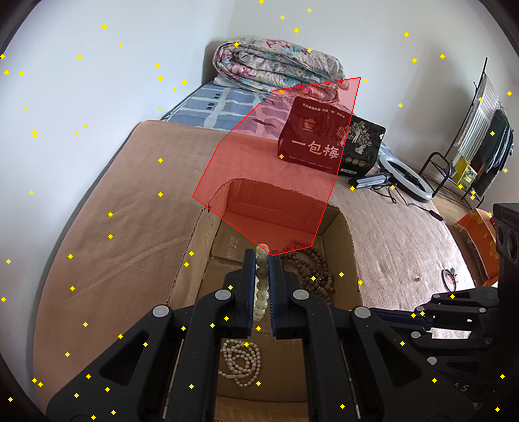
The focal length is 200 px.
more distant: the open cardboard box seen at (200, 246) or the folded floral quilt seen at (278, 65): The folded floral quilt
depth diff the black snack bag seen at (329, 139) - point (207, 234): 181 millimeters
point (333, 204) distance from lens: 375 millimeters
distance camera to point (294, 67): 853 millimeters
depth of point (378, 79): 1219 millimeters
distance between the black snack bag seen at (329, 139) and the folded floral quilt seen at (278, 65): 725 millimeters
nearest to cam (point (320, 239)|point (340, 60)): Point (320, 239)
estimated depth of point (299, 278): 234 millimeters
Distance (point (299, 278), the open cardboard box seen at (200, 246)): 127 millimeters
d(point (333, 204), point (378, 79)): 1590 millimeters
